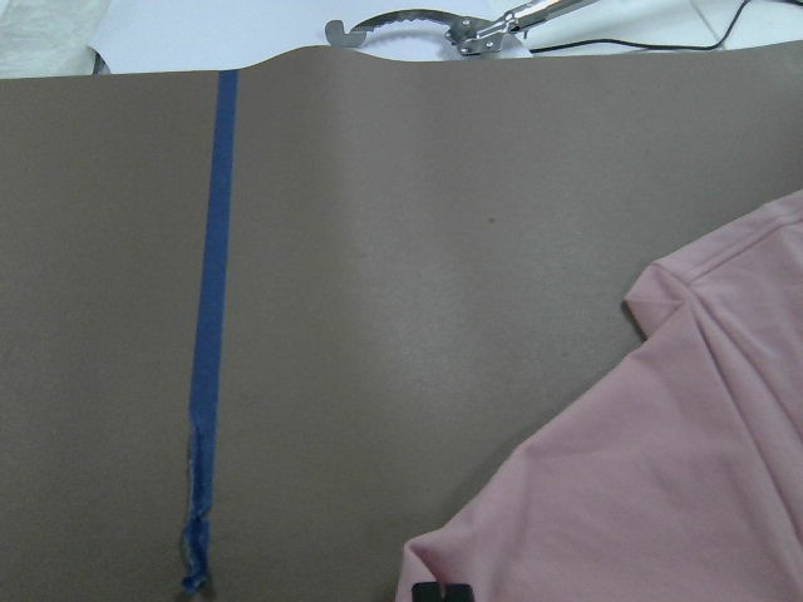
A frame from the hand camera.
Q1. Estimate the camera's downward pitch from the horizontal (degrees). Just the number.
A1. 57

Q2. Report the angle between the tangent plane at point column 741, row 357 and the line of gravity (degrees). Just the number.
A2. 87

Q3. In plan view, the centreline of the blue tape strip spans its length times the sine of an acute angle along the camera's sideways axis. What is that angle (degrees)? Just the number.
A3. 10

